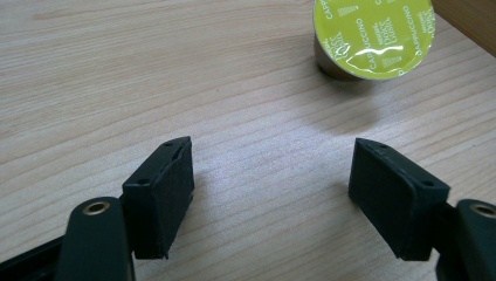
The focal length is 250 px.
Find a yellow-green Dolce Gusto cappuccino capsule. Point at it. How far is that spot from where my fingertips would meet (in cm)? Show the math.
Where the fingertips would meet: at (269, 157), depth: about 11.4 cm
Yellow-green Dolce Gusto cappuccino capsule: at (374, 33), depth: about 10.8 cm
Forward = object depth - fingertip depth = 10.8 - 11.4 = -0.6 cm
Right of the fingertips: about 4.5 cm
Down from the fingertips: about -5.3 cm
Distance = sqrt(forward^2 + right^2 + down^2) = sqrt((-0.6)^2 + 4.5^2 + (-5.3)^2) = 7.0 cm
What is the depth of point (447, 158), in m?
0.114
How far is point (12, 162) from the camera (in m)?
0.113
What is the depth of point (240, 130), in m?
0.122
